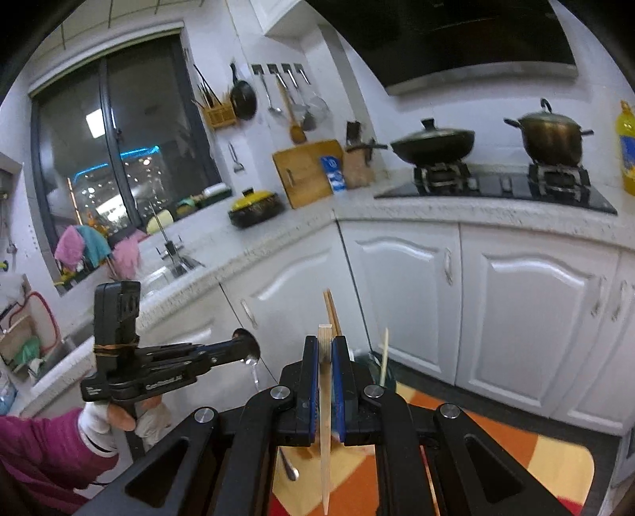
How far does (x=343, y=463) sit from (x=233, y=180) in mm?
1237

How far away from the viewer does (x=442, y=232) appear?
22.58 inches

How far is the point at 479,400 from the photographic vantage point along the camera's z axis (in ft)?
2.385

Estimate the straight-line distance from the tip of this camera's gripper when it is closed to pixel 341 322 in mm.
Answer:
871

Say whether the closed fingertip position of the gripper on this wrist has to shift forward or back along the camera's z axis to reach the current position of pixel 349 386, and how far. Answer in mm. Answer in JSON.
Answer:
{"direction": "back", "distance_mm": 45}

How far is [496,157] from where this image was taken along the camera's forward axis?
73.3 cm

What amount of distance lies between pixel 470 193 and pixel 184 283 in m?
0.782

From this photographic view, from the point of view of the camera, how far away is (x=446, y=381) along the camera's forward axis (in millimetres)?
843

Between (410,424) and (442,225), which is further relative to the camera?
(442,225)

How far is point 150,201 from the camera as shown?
3.284ft

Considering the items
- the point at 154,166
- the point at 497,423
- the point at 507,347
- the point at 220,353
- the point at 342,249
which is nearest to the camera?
the point at 220,353

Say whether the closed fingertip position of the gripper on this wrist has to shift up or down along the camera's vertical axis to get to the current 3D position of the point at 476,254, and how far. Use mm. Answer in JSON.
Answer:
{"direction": "up", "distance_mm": 108}

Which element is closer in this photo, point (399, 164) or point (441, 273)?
point (441, 273)

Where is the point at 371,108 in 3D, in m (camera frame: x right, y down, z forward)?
(0.270, -0.908, 1.019)

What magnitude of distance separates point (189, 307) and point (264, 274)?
245mm

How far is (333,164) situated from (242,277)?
734mm

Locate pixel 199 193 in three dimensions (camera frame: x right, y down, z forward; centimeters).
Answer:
(-64.5, -48.2, 114.6)

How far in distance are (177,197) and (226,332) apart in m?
0.870

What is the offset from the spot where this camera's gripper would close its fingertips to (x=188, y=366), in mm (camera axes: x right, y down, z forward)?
(-111, 34, 47)

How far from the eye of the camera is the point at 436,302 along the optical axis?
2.316ft

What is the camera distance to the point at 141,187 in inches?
38.03

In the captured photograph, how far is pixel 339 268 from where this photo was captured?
3.023 ft

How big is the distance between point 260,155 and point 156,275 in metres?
0.754

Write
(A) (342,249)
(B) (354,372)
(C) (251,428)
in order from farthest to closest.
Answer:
1. (A) (342,249)
2. (B) (354,372)
3. (C) (251,428)

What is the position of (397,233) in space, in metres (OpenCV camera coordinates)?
(0.232, -0.144, 0.694)

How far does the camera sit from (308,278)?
0.837 meters

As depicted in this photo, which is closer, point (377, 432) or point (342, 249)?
point (377, 432)
